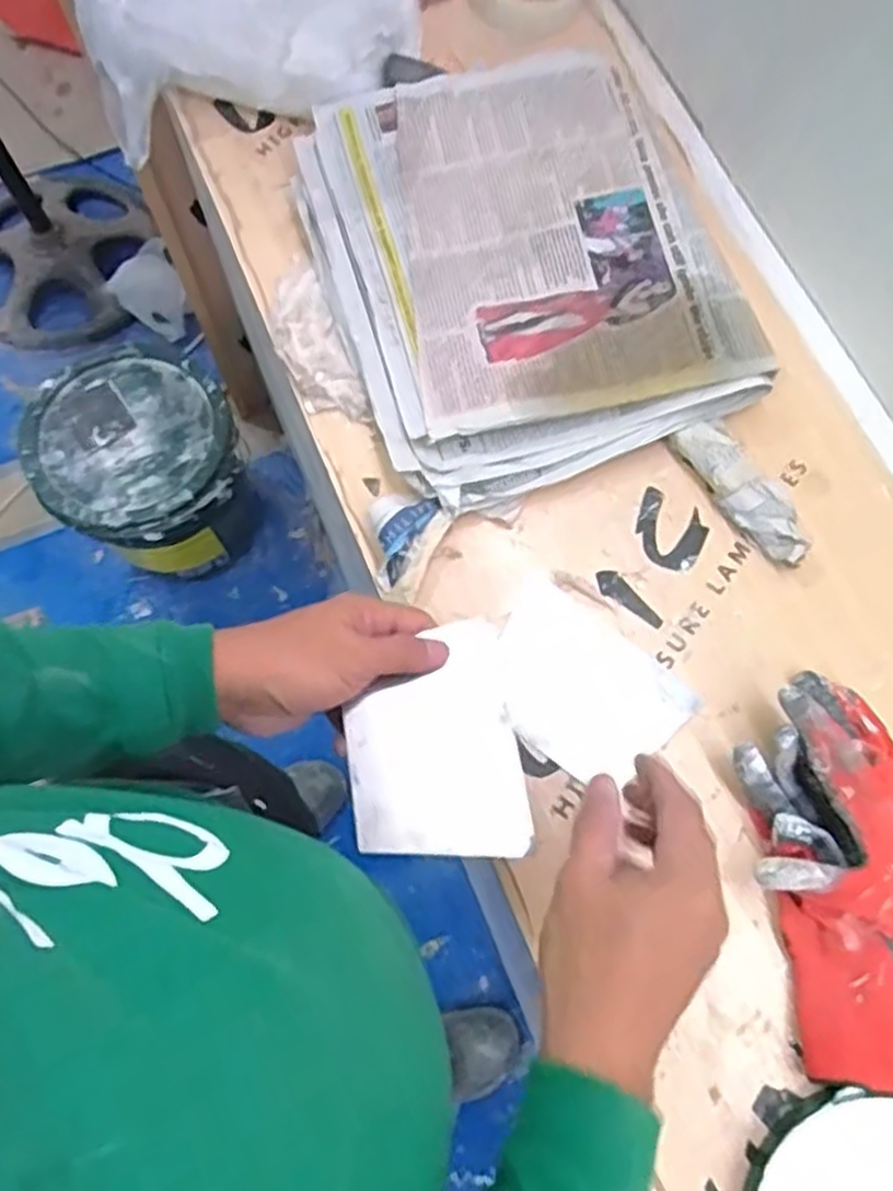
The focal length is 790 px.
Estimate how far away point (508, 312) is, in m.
0.596
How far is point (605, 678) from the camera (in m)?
0.539
